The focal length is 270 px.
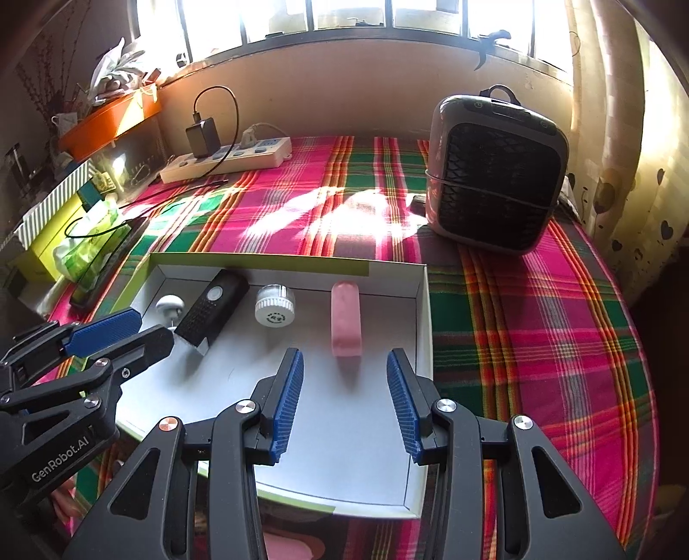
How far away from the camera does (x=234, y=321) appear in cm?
18.6

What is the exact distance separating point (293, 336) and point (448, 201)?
15.8cm

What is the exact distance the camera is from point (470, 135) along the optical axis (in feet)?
0.490

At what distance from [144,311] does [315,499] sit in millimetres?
210

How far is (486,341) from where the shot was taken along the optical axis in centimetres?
16.5

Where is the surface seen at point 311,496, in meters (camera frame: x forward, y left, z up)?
(0.111, 0.017, -0.113)

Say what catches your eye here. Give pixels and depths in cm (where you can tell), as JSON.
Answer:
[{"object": "white mushroom-shaped knob", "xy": [170, 307], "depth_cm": 17.5}, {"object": "shallow white box", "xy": [420, 302]}, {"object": "pink case", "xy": [346, 319], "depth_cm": 15.7}, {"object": "black bike light", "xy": [213, 308], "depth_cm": 16.8}, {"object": "white round cap", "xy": [274, 305], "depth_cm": 16.2}, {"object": "charger", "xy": [204, 138], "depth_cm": 34.4}]

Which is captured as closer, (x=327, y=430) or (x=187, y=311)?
(x=327, y=430)

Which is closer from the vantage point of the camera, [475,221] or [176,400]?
[176,400]

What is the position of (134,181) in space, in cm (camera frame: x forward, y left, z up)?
(40.6, 45.1, 23.4)

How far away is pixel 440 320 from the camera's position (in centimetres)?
17.9

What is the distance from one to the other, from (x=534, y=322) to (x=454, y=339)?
7.6 centimetres

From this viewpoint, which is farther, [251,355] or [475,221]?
[475,221]

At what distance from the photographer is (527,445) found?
0.173 ft

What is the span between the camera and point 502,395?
0.457ft

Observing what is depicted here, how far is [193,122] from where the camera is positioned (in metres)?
0.422

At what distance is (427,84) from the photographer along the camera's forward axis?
1.112ft

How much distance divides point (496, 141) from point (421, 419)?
0.182 m
